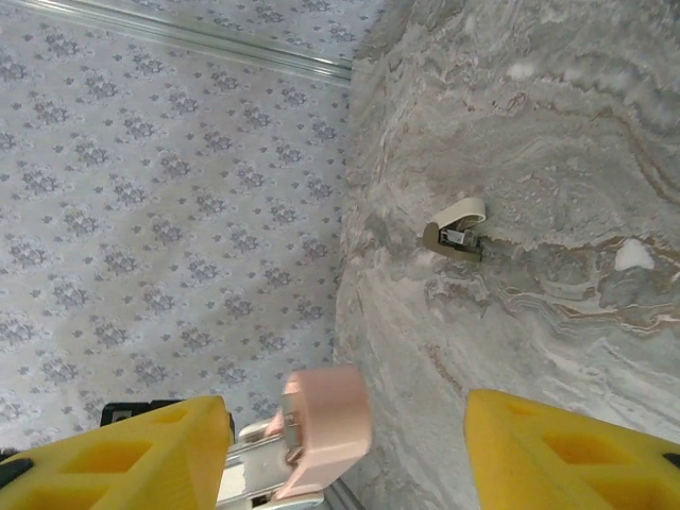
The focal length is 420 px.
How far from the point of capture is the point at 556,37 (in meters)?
0.294

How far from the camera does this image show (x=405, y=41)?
546 millimetres

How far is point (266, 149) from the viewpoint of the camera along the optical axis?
0.768 m

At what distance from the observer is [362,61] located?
2.321 ft

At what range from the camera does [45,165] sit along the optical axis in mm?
652

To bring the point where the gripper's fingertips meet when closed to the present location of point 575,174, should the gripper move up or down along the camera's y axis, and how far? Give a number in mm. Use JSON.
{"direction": "up", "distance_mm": 88}

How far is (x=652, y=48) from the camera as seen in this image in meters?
0.227

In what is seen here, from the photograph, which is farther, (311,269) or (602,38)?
(311,269)

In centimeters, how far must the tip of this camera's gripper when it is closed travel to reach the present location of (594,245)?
22.2

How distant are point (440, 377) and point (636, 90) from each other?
0.274 metres

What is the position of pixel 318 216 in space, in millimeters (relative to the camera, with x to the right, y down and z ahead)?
(-44, -74, 788)

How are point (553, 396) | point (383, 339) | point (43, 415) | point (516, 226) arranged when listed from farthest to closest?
point (43, 415), point (383, 339), point (516, 226), point (553, 396)

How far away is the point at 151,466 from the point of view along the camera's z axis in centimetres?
6.2

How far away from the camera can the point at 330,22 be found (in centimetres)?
70.0

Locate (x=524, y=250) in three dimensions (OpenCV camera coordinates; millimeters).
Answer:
(135, -4, 305)

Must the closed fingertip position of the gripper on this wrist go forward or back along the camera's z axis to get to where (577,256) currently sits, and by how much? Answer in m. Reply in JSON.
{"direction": "forward", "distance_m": 0.167}

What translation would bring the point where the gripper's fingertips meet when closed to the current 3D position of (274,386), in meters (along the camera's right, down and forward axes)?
(-0.119, 0.196, 0.640)

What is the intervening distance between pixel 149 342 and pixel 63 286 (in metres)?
0.157

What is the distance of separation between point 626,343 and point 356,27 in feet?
2.182

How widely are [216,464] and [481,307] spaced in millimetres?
295

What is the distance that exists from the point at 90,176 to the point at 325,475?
710 mm

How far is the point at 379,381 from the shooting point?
0.518 metres

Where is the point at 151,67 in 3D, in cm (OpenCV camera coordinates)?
(-33.0, -32.7, 71.4)

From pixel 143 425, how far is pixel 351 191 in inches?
25.37

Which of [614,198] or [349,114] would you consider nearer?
[614,198]

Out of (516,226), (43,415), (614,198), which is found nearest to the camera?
(614,198)

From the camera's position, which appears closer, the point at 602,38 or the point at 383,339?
the point at 602,38
